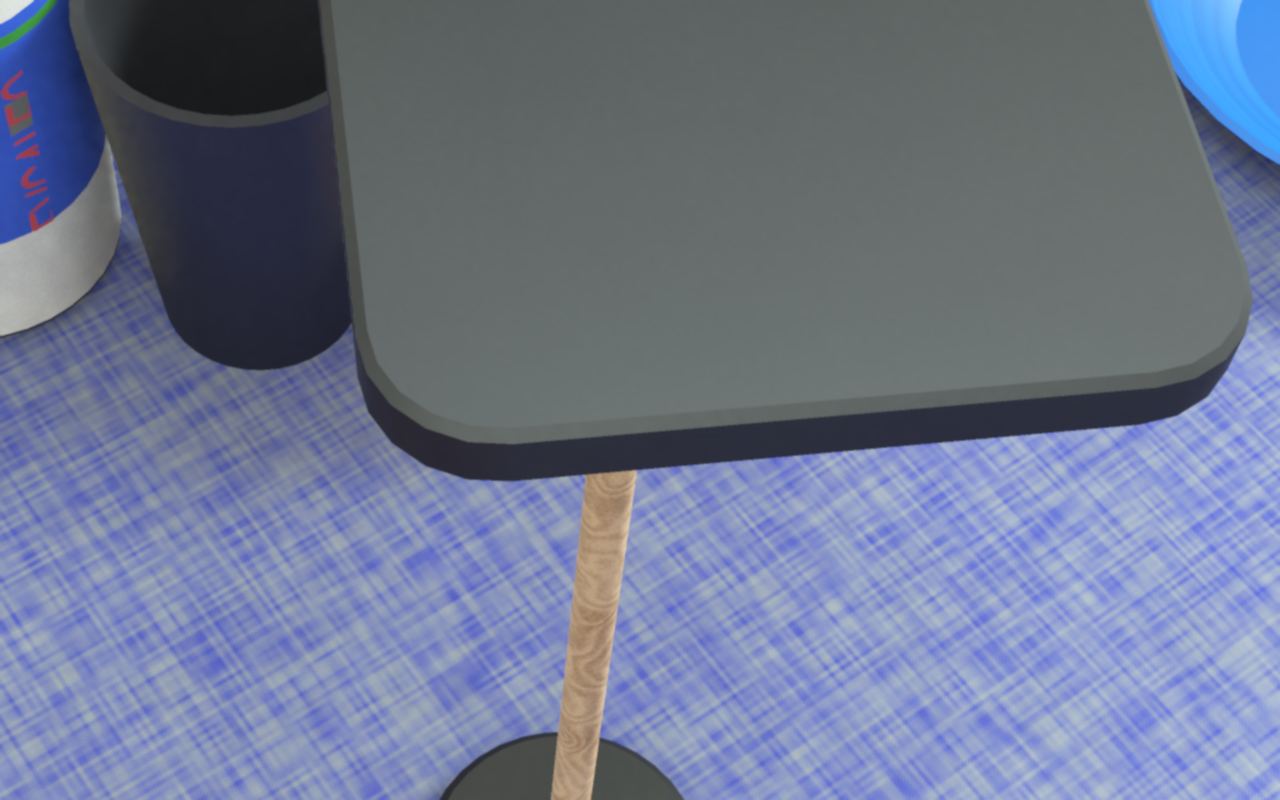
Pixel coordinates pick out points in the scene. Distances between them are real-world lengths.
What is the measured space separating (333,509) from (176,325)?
0.060m

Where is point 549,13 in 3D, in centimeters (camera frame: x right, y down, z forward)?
(-0.9, -3.7, 22.4)

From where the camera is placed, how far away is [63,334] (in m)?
0.543

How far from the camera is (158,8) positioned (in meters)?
0.503

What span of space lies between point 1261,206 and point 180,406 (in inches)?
10.78

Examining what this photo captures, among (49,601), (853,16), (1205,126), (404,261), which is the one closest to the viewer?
(404,261)

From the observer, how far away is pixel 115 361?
1.772ft

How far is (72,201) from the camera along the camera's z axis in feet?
1.699

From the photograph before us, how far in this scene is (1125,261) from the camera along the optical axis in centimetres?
21.3

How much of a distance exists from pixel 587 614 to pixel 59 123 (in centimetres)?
18.8

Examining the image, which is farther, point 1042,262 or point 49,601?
point 49,601

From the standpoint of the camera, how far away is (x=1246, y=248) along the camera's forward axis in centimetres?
58.5

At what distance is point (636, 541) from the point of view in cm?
52.4

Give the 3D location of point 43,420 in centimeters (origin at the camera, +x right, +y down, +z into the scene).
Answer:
(-13.5, 0.5, 53.0)

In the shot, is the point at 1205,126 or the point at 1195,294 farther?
the point at 1205,126

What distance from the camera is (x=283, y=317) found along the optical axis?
20.58 inches

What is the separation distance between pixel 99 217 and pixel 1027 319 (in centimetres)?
36.4
